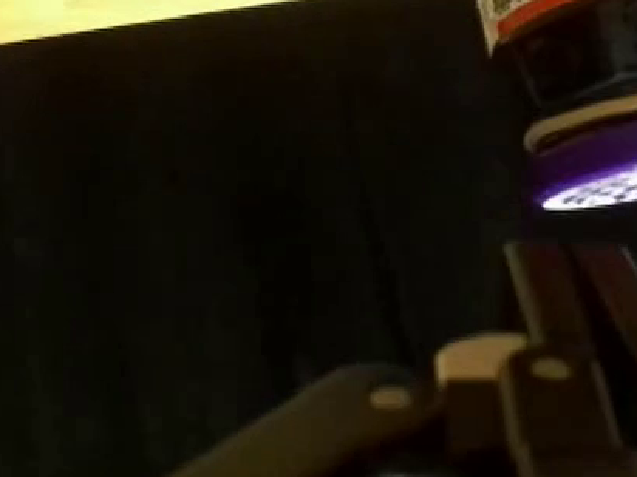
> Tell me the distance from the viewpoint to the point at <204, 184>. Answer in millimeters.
794 millimeters
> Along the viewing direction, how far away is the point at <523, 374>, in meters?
0.127 meters
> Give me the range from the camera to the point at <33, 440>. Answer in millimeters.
771 millimeters
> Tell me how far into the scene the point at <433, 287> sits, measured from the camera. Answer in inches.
30.9 inches
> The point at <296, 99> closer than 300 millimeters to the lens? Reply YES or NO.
NO
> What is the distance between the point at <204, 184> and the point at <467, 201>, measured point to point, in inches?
7.2 inches
